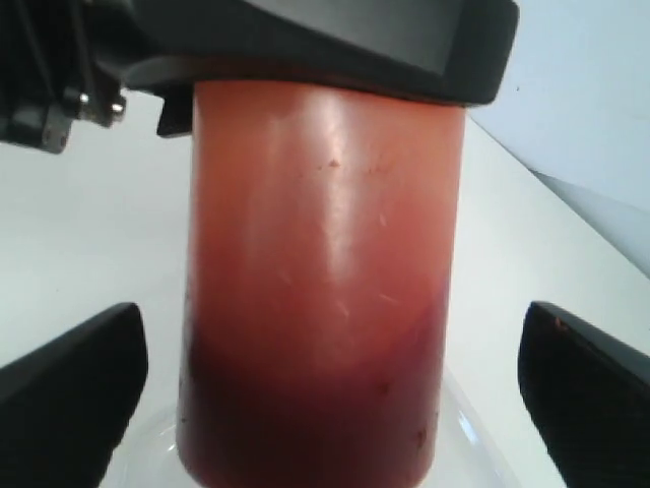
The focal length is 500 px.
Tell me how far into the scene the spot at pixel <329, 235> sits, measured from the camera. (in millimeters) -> 83 mm
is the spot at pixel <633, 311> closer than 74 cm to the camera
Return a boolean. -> true
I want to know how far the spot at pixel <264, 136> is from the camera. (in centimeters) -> 8.2 cm
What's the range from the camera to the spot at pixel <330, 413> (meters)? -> 0.087 m
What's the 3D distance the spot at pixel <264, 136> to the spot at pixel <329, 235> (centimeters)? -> 1.9 cm
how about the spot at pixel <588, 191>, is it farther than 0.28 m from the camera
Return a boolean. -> true
